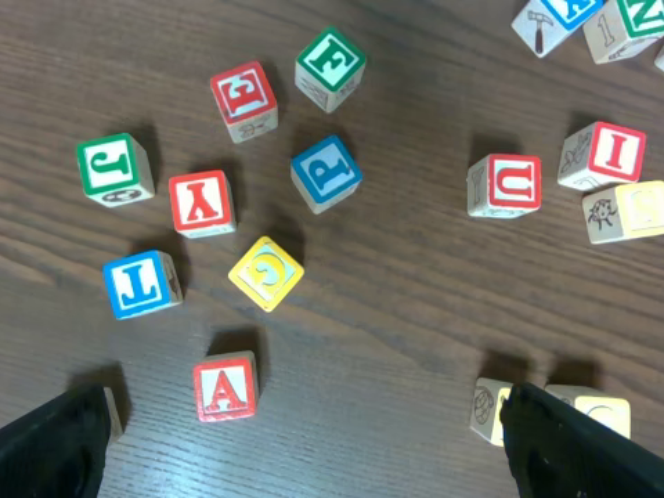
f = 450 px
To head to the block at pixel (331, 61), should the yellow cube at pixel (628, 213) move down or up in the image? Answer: up
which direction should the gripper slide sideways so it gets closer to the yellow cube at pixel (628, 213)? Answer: right
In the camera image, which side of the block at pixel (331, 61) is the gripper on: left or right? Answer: left
